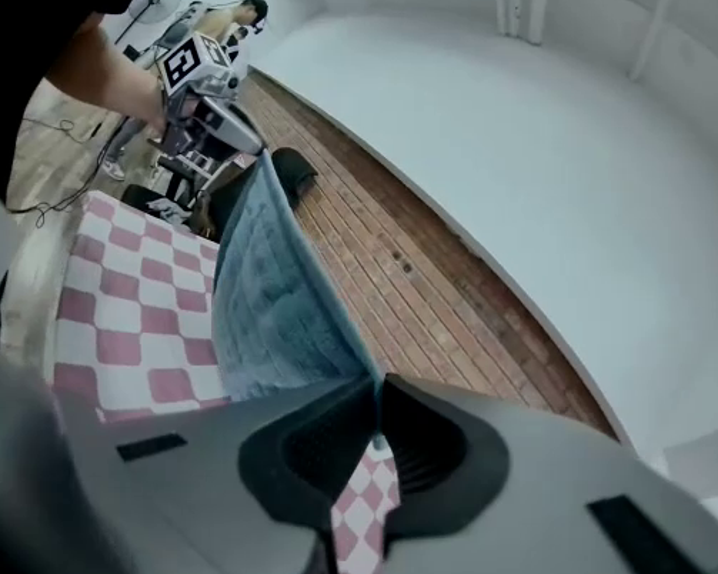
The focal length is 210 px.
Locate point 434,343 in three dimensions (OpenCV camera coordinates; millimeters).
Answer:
(268, 206, 732)

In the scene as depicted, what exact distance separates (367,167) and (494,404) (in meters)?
1.13

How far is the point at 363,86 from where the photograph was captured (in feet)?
3.17

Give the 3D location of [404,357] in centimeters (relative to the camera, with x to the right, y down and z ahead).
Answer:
(16.5, 26.4, 76.8)

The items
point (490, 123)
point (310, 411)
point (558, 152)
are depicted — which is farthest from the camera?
point (490, 123)

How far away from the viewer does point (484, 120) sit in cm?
63.7

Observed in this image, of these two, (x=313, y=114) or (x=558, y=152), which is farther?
(x=313, y=114)

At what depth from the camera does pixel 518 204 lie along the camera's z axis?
21.75 inches

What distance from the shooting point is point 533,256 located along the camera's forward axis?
517 mm

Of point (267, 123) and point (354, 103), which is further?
point (267, 123)

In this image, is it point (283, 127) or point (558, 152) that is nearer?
point (558, 152)

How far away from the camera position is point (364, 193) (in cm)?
96.8

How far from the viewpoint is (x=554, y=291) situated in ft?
1.57

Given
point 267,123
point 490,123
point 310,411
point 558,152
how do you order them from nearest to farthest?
point 310,411, point 558,152, point 490,123, point 267,123

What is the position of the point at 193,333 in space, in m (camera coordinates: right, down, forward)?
(-0.378, 0.110, 0.433)

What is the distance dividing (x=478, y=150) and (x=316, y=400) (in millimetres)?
905

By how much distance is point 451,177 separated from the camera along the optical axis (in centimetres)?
66.4

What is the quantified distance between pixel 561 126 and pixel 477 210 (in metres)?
0.57

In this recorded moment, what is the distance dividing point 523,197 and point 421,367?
0.69m

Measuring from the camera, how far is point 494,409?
0.206 feet

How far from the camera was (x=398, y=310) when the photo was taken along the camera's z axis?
0.81 meters

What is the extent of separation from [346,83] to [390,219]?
103.6 centimetres

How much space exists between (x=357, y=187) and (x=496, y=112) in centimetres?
72.4
